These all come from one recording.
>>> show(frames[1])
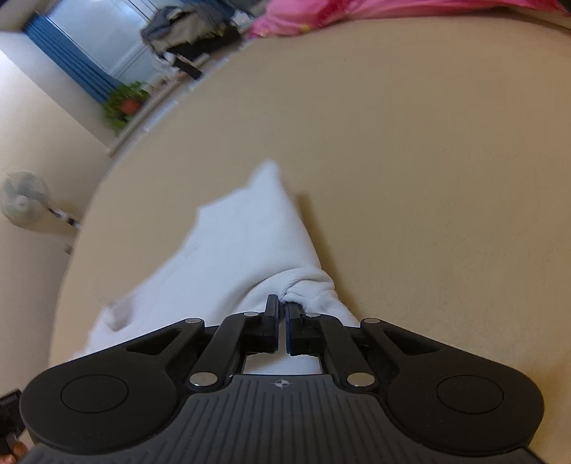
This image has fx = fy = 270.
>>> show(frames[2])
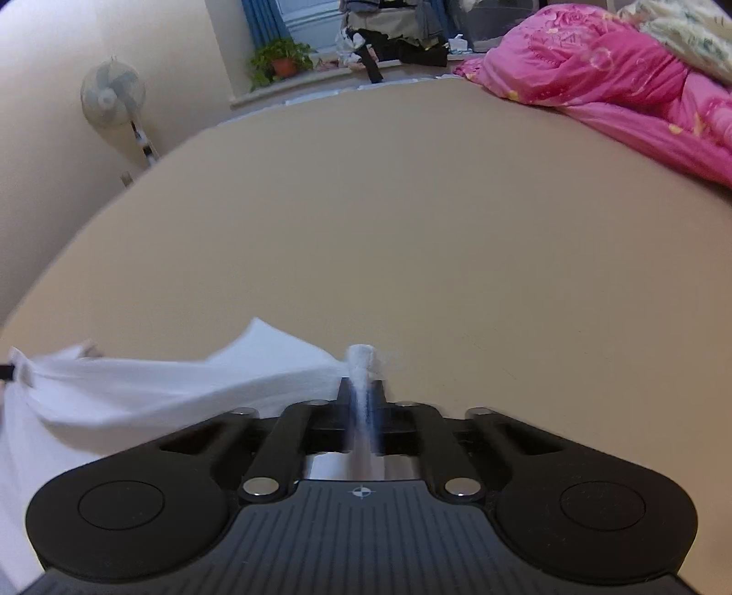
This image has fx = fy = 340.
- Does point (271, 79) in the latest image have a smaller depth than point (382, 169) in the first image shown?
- No
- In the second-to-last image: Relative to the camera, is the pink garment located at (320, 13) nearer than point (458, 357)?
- No
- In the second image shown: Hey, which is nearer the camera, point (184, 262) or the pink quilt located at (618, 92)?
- Point (184, 262)
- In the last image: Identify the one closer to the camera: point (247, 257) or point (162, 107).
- Point (247, 257)
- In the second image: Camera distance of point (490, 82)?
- 33.2 inches
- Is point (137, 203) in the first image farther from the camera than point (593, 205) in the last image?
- Yes
